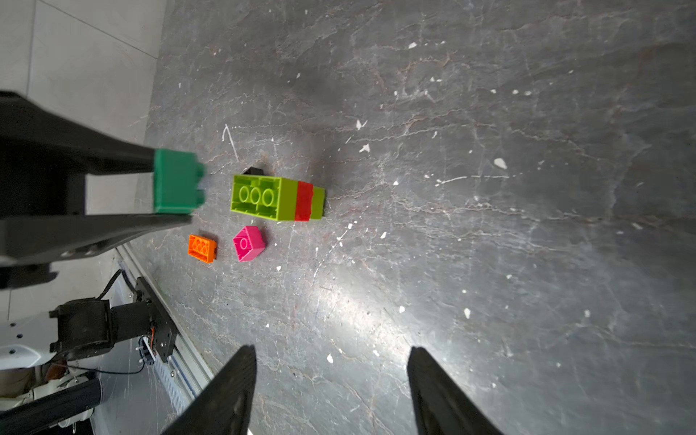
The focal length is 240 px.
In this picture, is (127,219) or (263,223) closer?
(127,219)

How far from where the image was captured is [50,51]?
1.622ft

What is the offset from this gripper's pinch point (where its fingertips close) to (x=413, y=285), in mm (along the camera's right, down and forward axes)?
(65, 3, 113)

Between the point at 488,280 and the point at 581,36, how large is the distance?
157 millimetres

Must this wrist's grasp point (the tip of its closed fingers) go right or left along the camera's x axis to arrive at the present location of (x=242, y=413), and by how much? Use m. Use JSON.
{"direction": "left", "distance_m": 0.032}

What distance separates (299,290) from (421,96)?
0.727 feet

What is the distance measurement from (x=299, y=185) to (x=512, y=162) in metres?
0.159

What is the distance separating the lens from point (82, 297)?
25.72 inches

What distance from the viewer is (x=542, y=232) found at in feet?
0.531

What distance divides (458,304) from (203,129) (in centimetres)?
44.5

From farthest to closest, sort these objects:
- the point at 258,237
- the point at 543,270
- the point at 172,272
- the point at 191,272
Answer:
the point at 172,272, the point at 191,272, the point at 258,237, the point at 543,270

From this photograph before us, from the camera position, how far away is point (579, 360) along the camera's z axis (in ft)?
0.493

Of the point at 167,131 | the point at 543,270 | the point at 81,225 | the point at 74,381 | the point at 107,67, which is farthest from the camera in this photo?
the point at 74,381

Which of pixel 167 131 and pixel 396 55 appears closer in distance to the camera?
pixel 396 55

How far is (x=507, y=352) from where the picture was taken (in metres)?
0.170

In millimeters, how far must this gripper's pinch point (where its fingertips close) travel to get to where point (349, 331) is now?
157

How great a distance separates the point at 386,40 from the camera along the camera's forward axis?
23.0 centimetres

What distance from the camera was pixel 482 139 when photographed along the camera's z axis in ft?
0.599

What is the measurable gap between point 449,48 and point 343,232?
6.83 inches

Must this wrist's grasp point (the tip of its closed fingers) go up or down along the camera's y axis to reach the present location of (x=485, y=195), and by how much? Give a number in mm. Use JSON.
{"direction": "up", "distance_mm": 67}

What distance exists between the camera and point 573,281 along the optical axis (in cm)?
15.3

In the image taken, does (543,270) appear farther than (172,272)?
No

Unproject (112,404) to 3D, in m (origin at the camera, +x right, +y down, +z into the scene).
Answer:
(-0.575, 0.445, 0.626)

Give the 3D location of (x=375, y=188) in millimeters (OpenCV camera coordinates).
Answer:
(37, -27, 231)

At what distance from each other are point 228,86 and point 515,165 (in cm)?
39.1

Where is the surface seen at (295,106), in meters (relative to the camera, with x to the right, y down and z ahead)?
(-0.050, -0.126, 0.295)

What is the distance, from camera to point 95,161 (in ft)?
0.503
